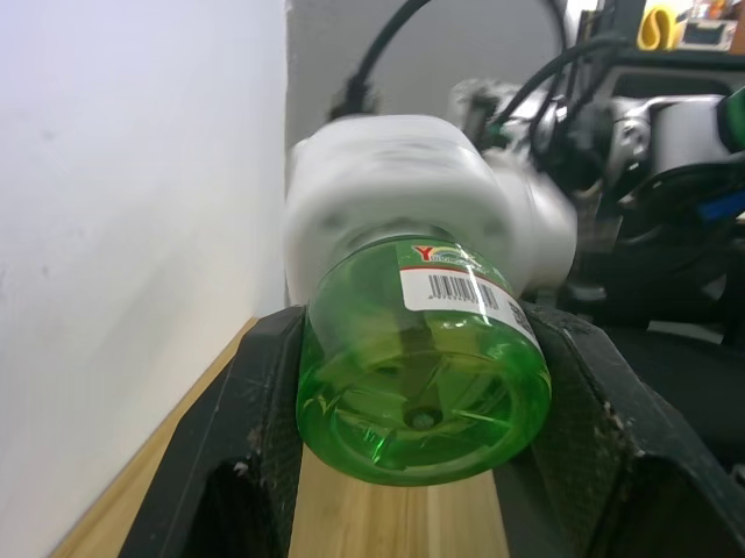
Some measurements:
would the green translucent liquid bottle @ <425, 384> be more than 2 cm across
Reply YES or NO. YES
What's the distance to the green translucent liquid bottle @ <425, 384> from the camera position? about 7.2 cm
